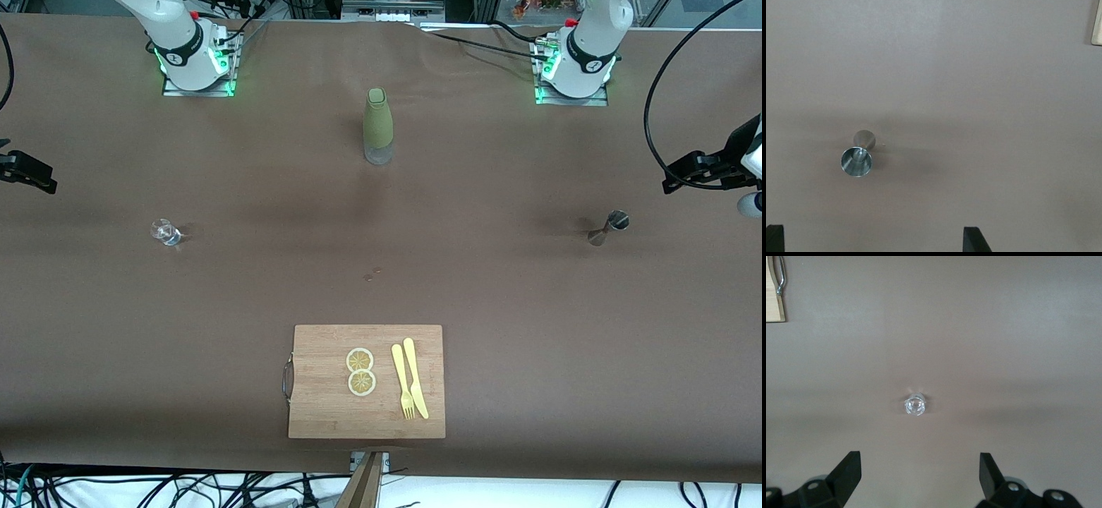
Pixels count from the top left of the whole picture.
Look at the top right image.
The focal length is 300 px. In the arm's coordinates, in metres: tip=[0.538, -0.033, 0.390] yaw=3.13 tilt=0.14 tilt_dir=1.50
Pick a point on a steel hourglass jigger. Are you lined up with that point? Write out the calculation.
Steel hourglass jigger: at (859, 156)
Spot straight below the gripper: (890, 101)
Offset right in the picture: about -0.047 m
Offset up in the picture: about -0.066 m
Picture right, in the arm's axes = (cos(yaw), sin(yaw)) = (cos(3.13), sin(3.13)) = (-1.000, 0.012)
Picture up, in the arm's axes = (-sin(yaw), cos(yaw)) = (-0.012, -1.000)
Move = offset right * picture right + offset up * picture up = -0.047 * (-1.000, 0.012) + (-0.066) * (-0.012, -1.000) = (0.048, 0.065) m
New position = tip + move = (0.538, -0.033) + (0.048, 0.065) = (0.586, 0.032) m
Distance to move = sqrt(0.048^2 + 0.065^2) = 0.081 m
Lined up (within 0.02 m)? 0.081 >= 0.02, so no
